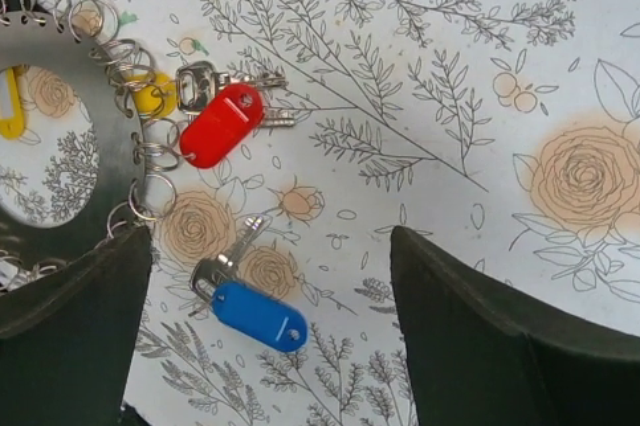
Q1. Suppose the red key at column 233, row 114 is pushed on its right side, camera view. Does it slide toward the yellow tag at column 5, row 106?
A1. Yes.

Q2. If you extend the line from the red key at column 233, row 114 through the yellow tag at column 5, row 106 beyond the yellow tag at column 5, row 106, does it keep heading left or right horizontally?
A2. Left.

